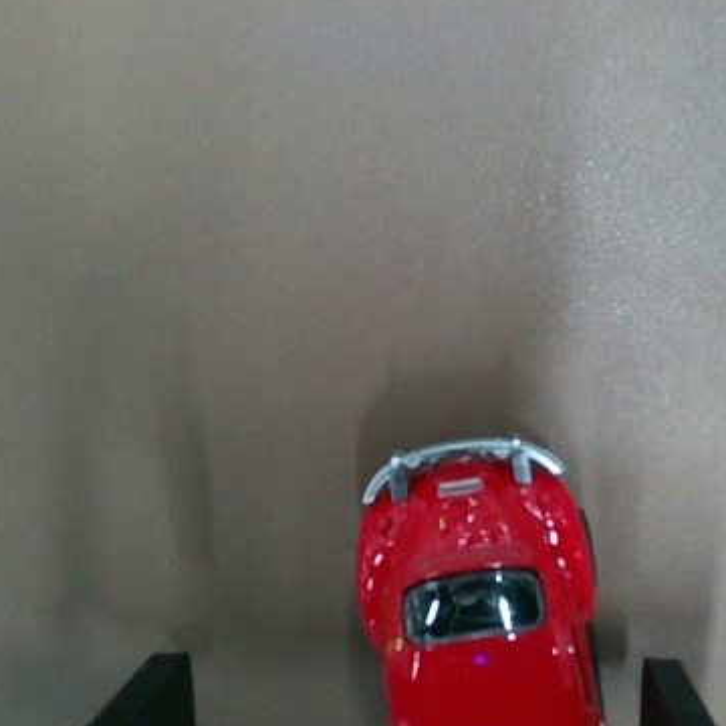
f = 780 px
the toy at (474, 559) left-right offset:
10 mm to the right.
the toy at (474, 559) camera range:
134 mm.
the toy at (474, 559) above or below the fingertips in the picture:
Above.
